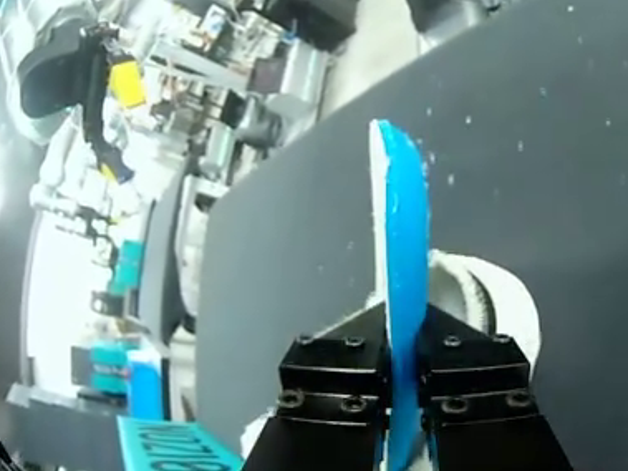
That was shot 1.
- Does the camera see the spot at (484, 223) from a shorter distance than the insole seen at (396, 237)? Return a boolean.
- false
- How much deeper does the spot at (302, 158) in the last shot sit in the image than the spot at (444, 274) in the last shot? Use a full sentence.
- Seen from the camera, the spot at (302, 158) in the last shot lies further off than the spot at (444, 274) in the last shot by about 24.2cm.
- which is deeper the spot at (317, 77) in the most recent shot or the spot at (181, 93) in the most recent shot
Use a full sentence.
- For the spot at (317, 77) in the most recent shot versus the spot at (181, 93) in the most recent shot, the deeper object is the spot at (181, 93) in the most recent shot.
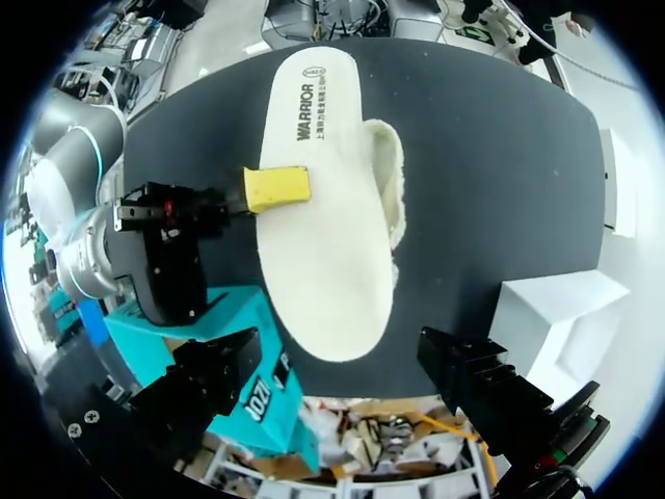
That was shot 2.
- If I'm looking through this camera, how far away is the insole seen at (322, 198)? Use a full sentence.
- The insole seen at (322, 198) has a depth from the camera of 13.2cm.
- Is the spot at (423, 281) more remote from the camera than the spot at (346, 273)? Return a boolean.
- true
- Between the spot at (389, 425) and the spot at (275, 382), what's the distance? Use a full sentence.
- A string stretched from the spot at (389, 425) to the spot at (275, 382) would measure 144.1cm.
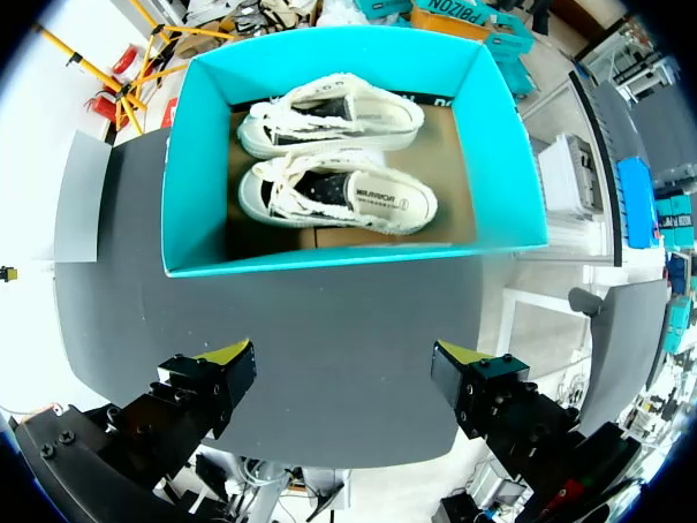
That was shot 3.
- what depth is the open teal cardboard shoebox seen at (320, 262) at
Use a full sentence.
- From where the picture was taken, the open teal cardboard shoebox seen at (320, 262) is about 19.2cm away.
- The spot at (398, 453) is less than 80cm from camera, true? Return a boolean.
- true
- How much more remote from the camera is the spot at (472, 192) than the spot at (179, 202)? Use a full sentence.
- Depth-wise, the spot at (472, 192) exceeds the spot at (179, 202) by 12.0cm.
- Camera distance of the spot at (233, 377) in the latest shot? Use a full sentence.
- The spot at (233, 377) in the latest shot appears at a camera distance of 8.6cm.
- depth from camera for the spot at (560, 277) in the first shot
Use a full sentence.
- The camera is separated from the spot at (560, 277) in the first shot by 13.4cm.
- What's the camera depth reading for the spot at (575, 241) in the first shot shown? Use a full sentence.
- The spot at (575, 241) in the first shot shown lies at roughly 12.9cm from the camera.
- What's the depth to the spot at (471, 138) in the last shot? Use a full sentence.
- The estimated depth of the spot at (471, 138) in the last shot from the camera is 30.6cm.
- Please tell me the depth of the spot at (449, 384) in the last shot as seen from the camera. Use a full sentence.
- The distance between the lens and the spot at (449, 384) in the last shot is 9.2cm.
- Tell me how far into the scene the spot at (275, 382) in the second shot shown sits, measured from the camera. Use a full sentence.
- The depth of the spot at (275, 382) in the second shot shown is 31.7cm.
